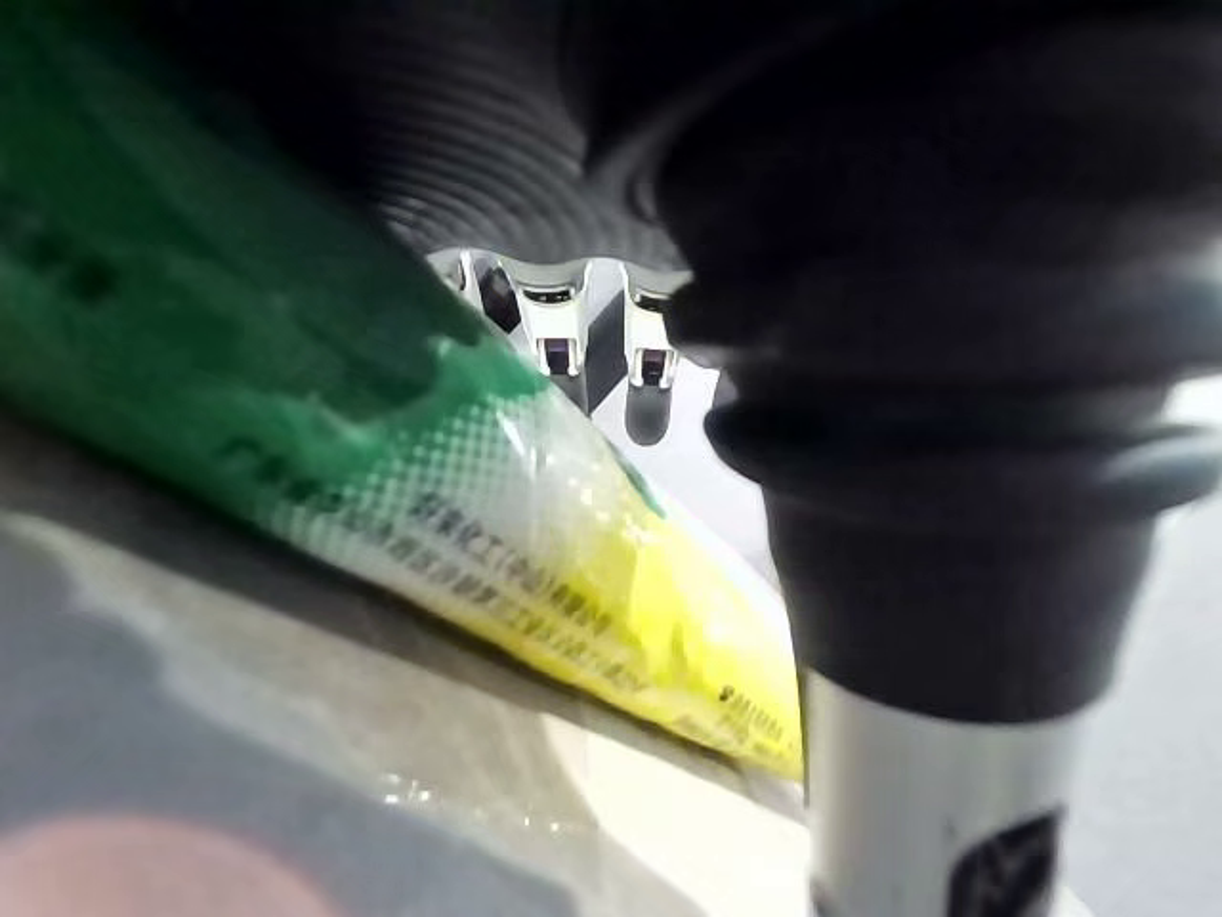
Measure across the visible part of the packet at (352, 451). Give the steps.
Actual size ~ 3.8 cm
Endpoints: (285, 539), (465, 307)
Size in pixels = sqrt((465 - 285)**2 + (539 - 307)**2) = 294 px
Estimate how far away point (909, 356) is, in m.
0.048
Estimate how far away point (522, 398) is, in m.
0.081
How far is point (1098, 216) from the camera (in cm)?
4.2
